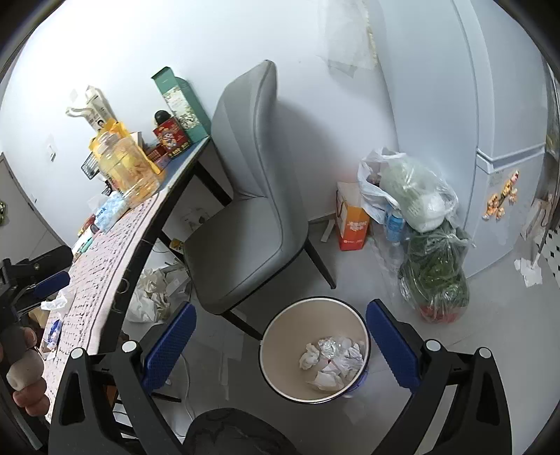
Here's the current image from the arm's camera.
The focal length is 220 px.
Operator: In terms of distance to the camera, which is greater: the spot at (240, 188) or the spot at (284, 159)?
A. the spot at (284, 159)
B. the spot at (240, 188)
Robot: B
Operator: Checking: how far is the spot at (289, 316) from my camera right now?
A. 12.8 centimetres
B. 31.7 centimetres
C. 20.1 centimetres
D. 49.9 centimetres
Robot: D
Operator: I'm wondering how far the spot at (289, 316) is from the spot at (240, 188).
A. 28.1 centimetres
B. 55.8 centimetres
C. 14.1 centimetres
D. 110.9 centimetres
Robot: B
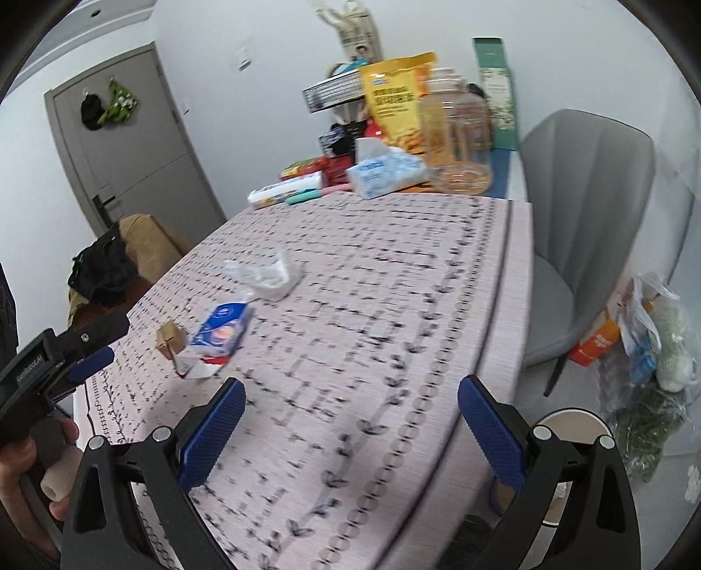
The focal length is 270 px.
Operator: In terms of distance to the camera, which is greater: the spot at (177, 105) or the spot at (516, 103)?
A. the spot at (516, 103)
B. the spot at (177, 105)
Robot: B
Operator: Checking: how far is the spot at (521, 309) from my camera right now?
A. 32.3 centimetres
B. 14.9 centimetres
C. 21.9 centimetres
Robot: C
Operator: I'm wondering how far the spot at (439, 293) is from the spot at (516, 103).
A. 34.9 centimetres
B. 75.4 centimetres
Robot: B
